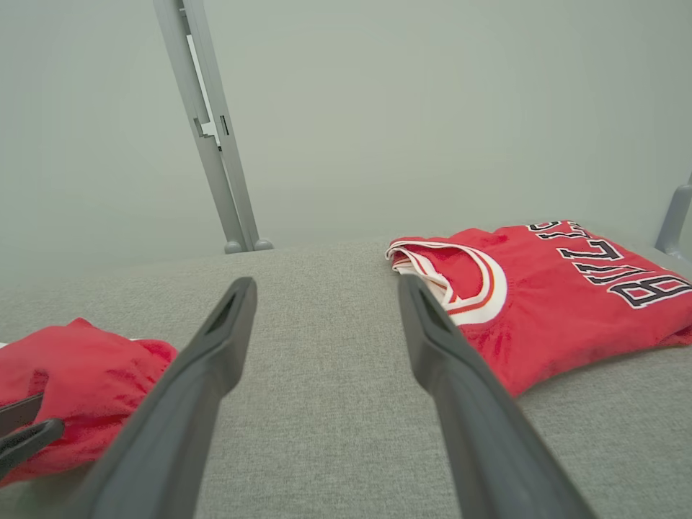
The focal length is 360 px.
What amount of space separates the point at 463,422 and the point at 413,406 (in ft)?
0.581

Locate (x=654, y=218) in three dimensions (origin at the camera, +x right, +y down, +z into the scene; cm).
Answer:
(67.1, -8.9, 81.7)

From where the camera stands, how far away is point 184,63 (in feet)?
1.978

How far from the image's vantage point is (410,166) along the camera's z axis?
2.337ft

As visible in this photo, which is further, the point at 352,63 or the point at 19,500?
the point at 352,63

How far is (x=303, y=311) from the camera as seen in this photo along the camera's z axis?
0.326 metres

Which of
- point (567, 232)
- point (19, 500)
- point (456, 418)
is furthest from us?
point (567, 232)

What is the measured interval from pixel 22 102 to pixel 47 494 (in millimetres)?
742

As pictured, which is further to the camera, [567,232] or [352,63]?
[352,63]

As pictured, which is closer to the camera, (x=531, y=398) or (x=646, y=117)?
(x=531, y=398)

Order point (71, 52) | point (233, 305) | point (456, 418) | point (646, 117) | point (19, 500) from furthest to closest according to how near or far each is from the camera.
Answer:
point (646, 117) > point (71, 52) > point (19, 500) > point (233, 305) > point (456, 418)

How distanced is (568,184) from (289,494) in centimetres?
79.9

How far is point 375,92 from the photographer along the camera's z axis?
64.0 cm

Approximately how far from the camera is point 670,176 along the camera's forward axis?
2.524 feet

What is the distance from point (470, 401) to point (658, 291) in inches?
11.50

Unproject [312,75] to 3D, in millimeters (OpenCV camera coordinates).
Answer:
(-58, -322, 617)

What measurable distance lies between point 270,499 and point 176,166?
666 millimetres

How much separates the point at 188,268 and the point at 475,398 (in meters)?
0.421

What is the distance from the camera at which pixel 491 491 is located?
5.8 cm

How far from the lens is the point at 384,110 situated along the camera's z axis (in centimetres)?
65.6

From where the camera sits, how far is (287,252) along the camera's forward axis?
44.0cm

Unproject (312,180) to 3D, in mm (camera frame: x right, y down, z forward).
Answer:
(-67, -158, 711)

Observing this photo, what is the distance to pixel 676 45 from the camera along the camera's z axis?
0.648 m
